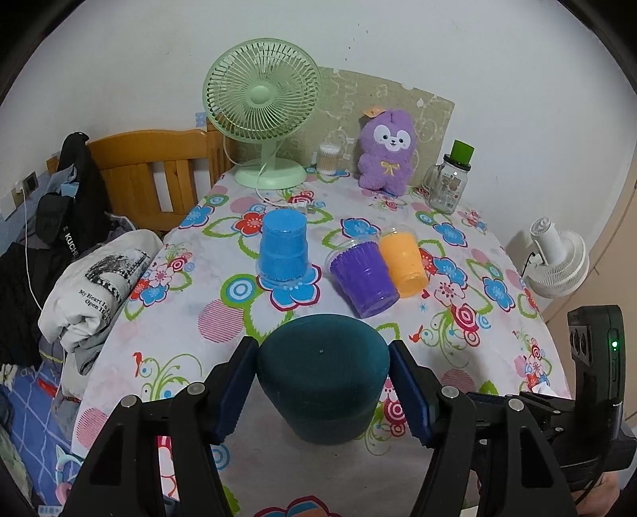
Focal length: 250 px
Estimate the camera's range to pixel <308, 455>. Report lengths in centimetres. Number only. 18
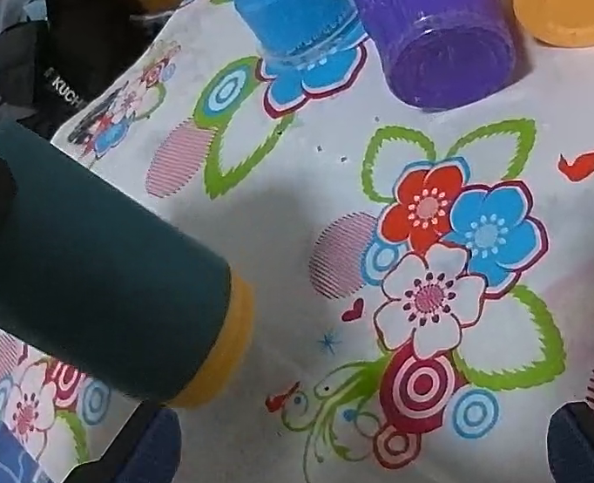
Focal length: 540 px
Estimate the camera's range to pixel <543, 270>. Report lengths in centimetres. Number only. 17
